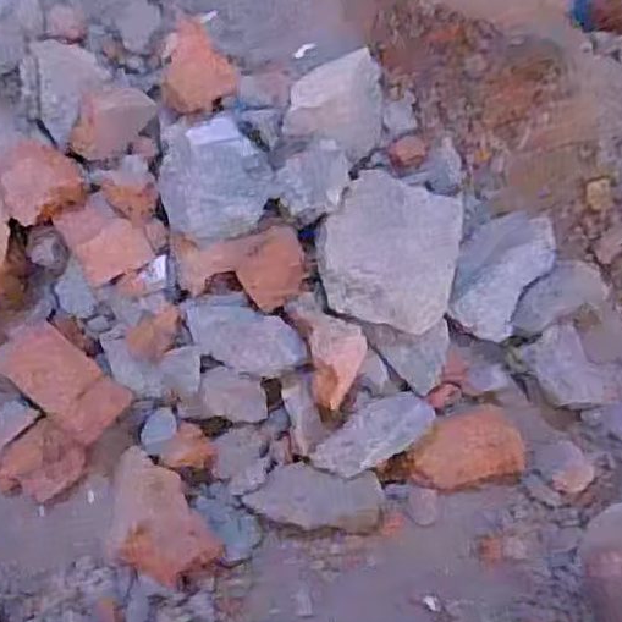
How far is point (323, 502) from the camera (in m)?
0.511
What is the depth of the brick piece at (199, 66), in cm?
48.4
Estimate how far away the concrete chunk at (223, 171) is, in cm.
47.7
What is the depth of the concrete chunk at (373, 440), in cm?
50.1
